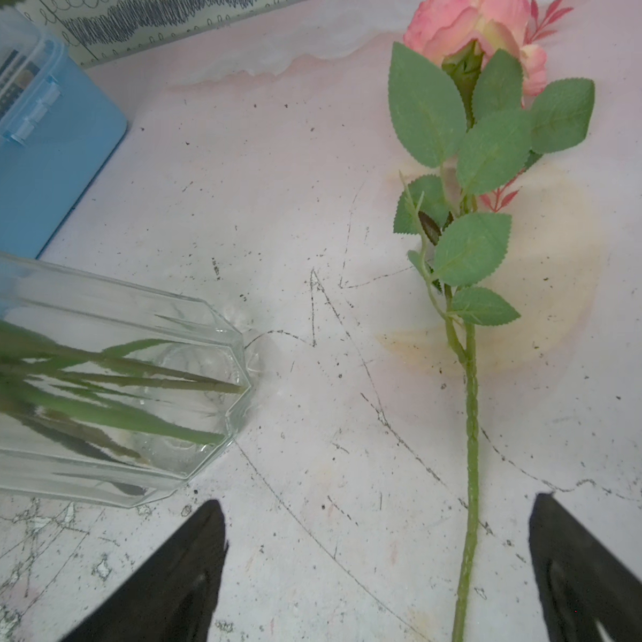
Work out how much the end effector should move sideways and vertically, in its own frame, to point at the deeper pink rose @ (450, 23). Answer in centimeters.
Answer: Right by 3.6 cm / up by 12.8 cm
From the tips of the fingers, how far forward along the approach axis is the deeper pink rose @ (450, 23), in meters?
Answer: 0.154 m
